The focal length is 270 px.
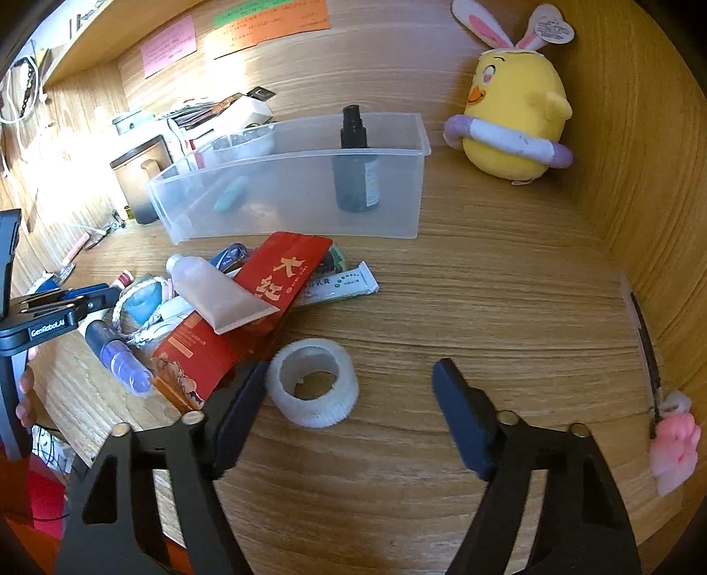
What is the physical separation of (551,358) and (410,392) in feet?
0.286

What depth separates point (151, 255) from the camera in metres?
0.248

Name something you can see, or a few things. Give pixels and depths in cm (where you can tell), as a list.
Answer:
- white fabric-tape roll [314,383]: 13.4 cm
- dark spray bottle [355,166]: 16.9 cm
- clear bin [283,195]
- pale tube [212,292]: 14.3 cm
- purple bottle [117,354]: 12.8 cm

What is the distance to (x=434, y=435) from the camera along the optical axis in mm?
108

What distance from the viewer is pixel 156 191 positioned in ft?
0.664

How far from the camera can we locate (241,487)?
0.096 m

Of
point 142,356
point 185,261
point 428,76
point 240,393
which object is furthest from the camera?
point 428,76

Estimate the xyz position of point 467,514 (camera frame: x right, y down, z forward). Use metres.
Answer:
(0.050, 0.093, 0.079)

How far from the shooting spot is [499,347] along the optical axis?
13.4 centimetres

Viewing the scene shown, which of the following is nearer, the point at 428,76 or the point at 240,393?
the point at 240,393

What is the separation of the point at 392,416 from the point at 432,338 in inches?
1.97

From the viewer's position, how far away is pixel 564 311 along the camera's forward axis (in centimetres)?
14.2

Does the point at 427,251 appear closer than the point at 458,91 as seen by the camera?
Yes

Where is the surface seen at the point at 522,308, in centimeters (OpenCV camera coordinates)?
(11.1, 0.9, 15.0)

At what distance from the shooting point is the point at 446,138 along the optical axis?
0.955 ft

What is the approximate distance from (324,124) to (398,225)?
18.1 cm

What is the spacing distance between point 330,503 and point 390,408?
0.175 feet

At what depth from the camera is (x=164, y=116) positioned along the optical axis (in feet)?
0.898
